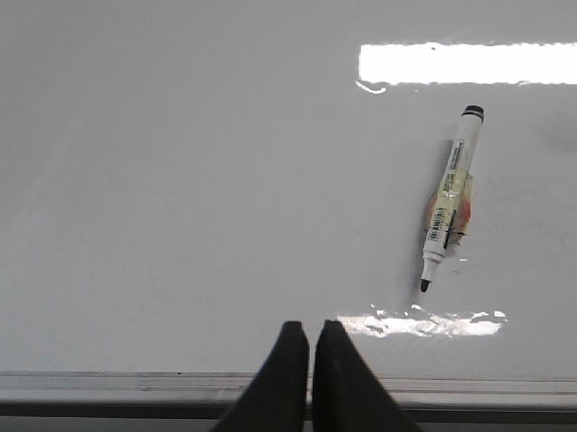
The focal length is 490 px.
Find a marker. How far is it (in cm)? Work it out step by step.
Pixel: (454, 180)
Endpoints: (421, 290), (476, 106)
Size in pixels = √((476 - 421)² + (290 - 106)²) = 192 px
True size ≈ 13.5 cm
Distance from the camera = focal length · true size / size in pixels = 490 · 13.5 / 192 = 34.5 cm
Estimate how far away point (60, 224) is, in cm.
35.3
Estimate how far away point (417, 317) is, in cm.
34.1
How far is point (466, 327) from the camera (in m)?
0.341
